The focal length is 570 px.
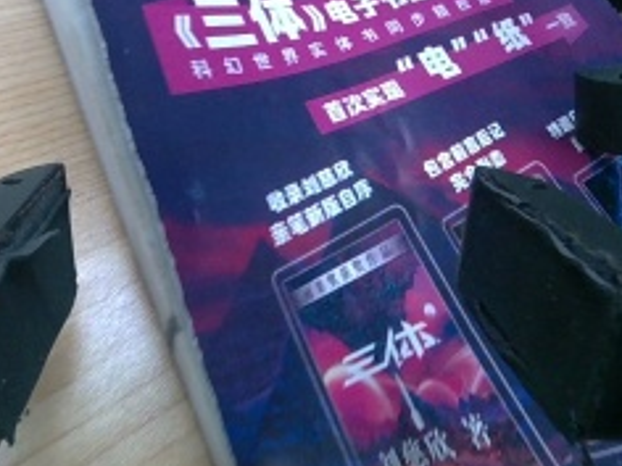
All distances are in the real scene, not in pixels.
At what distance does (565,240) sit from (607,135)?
9.1cm

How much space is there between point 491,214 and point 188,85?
0.225 feet

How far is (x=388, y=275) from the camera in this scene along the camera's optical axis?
0.426 ft

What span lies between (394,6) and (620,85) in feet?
0.21

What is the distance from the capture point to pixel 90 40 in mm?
119

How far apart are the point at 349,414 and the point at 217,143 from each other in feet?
0.20

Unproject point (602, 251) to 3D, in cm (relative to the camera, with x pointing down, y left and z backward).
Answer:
(0.2, -3.7, -7.9)

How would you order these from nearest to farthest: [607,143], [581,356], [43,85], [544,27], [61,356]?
1. [581,356]
2. [61,356]
3. [43,85]
4. [607,143]
5. [544,27]

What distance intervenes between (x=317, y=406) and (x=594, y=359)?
0.05 m

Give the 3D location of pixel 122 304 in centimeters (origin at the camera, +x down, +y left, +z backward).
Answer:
(1.5, 4.0, -11.6)

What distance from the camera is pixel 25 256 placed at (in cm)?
7.4

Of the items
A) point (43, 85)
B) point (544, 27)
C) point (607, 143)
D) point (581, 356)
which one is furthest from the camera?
point (544, 27)

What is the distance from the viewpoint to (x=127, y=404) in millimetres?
108

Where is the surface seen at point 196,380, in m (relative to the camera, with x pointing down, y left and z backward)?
(0.029, 0.023, -0.111)

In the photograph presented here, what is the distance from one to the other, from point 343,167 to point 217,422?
66 mm

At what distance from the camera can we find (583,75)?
157 mm

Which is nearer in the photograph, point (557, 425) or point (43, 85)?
point (557, 425)

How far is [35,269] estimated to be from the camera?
7.7 centimetres

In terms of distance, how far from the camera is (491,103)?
166 millimetres

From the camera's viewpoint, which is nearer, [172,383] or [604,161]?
[172,383]

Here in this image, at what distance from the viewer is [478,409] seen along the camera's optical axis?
0.12 meters

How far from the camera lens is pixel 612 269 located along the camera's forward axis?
0.07 meters

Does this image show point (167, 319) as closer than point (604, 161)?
Yes
